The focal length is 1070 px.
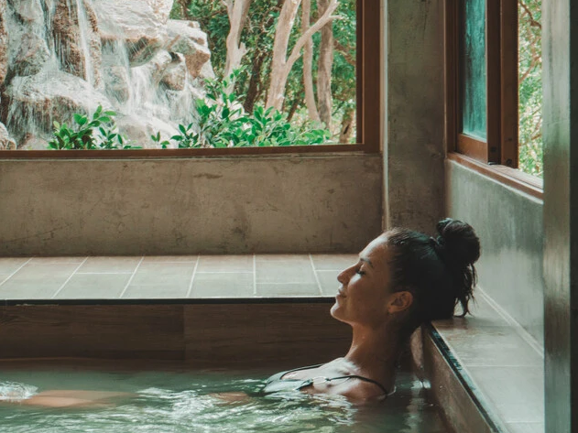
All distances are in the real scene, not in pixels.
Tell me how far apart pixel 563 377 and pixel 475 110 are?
298 centimetres

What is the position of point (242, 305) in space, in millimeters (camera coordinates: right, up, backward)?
(-203, -387, -4688)

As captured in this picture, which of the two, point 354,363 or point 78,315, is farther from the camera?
point 78,315

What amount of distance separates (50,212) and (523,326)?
315cm

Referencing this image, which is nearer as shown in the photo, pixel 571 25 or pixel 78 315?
pixel 571 25

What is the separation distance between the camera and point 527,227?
379 centimetres

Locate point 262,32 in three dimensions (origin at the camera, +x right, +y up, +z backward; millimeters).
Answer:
(-159, 1105, -6445)

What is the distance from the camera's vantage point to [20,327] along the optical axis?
15.5 feet

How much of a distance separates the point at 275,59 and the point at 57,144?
54.9 inches

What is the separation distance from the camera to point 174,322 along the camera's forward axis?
4687mm

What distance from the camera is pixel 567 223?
2085 mm

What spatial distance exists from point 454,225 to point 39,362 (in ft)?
6.33

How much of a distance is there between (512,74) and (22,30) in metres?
3.40

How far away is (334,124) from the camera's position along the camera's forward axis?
649 centimetres

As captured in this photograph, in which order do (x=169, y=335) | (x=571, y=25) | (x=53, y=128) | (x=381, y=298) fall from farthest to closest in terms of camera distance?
(x=53, y=128)
(x=169, y=335)
(x=381, y=298)
(x=571, y=25)

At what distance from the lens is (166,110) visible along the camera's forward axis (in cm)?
655

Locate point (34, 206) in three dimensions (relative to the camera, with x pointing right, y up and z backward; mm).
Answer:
(-1438, 57, -6120)

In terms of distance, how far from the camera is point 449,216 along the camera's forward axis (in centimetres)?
554

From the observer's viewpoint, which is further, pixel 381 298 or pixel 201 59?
pixel 201 59

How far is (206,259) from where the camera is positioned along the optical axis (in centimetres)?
596

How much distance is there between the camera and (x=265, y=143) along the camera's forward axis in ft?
21.4

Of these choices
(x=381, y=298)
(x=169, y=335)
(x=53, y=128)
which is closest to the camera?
(x=381, y=298)

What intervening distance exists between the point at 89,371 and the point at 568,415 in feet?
8.99
